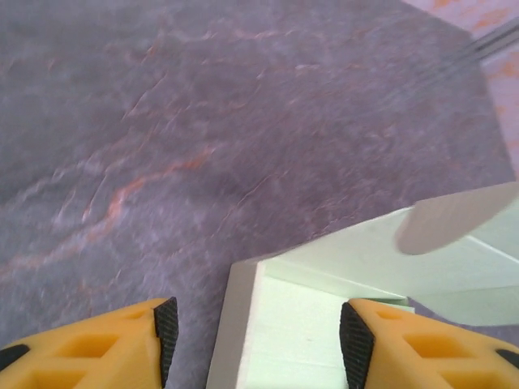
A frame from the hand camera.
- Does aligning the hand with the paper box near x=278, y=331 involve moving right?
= yes
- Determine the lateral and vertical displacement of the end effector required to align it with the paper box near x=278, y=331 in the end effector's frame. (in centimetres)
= 1.4 to the right, 11.9 down
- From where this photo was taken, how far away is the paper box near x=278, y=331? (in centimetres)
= 23.2
